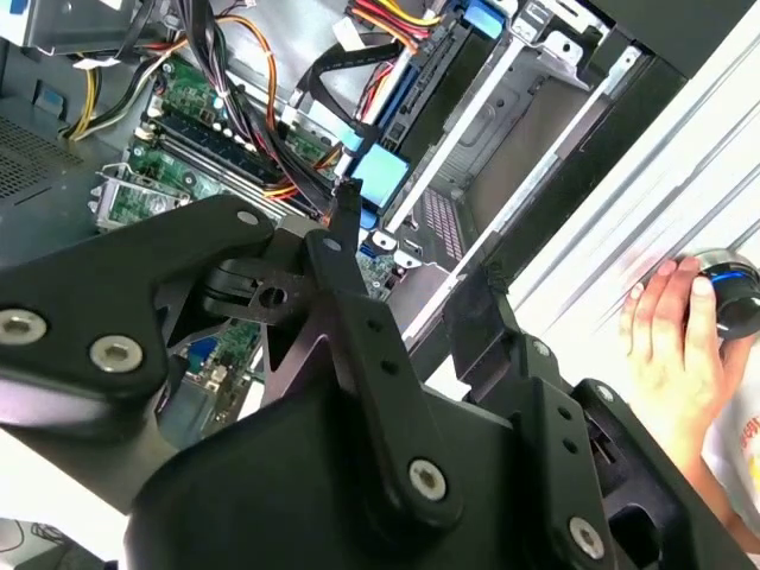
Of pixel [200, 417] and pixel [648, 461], pixel [648, 461] is higher.
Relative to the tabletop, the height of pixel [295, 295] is 29.5 cm.
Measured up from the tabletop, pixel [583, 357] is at 0.0 cm.
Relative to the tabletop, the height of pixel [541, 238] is 17.2 cm.
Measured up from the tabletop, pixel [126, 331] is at 32.9 cm.
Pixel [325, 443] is 33.5 cm above the tabletop.
